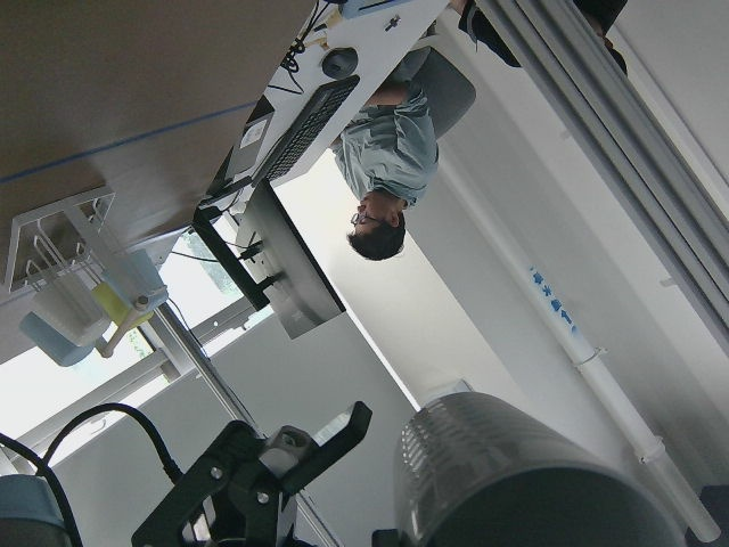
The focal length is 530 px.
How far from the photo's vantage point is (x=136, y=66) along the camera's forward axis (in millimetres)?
541

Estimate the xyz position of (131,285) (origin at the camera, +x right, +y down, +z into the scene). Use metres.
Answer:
(-0.301, 0.012, 0.684)

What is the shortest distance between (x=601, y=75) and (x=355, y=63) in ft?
2.518

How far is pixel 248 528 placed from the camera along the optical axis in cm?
23.6

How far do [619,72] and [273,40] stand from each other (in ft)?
1.361

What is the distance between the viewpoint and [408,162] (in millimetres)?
1905

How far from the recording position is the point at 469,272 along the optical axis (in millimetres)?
2508

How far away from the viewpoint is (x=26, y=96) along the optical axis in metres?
0.476

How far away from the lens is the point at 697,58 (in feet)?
6.595

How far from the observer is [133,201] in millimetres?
843

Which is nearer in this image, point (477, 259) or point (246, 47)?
point (246, 47)

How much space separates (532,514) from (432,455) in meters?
0.046

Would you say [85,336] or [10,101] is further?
[85,336]

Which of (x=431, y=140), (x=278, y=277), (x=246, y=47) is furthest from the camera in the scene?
(x=431, y=140)

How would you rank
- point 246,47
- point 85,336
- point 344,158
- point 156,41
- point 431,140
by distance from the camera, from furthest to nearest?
point 344,158 → point 431,140 → point 85,336 → point 246,47 → point 156,41

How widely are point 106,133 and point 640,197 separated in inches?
22.75

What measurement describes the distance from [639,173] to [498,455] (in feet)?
1.319

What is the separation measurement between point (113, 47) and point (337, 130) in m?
1.179

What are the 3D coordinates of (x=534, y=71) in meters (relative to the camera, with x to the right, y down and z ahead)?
(0.160, -0.194, 0.499)

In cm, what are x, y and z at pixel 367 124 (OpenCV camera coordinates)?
(0.8, -55.8, 194.6)

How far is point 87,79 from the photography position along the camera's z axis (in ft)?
1.670

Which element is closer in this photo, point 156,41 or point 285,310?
point 156,41

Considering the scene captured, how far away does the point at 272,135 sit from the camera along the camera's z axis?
1295 millimetres
